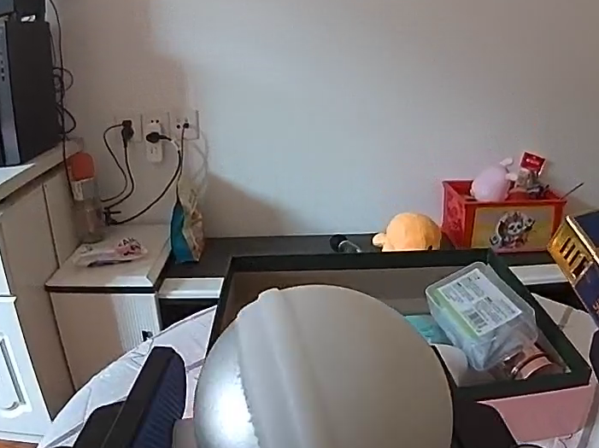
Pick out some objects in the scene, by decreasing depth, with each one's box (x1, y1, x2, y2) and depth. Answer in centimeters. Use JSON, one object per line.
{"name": "small colorful box", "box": [442, 180, 567, 253], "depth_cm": 137.5}
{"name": "orange plush toy", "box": [373, 212, 442, 252], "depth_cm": 130.7}
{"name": "clear plastic package", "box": [426, 262, 538, 371], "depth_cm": 37.4}

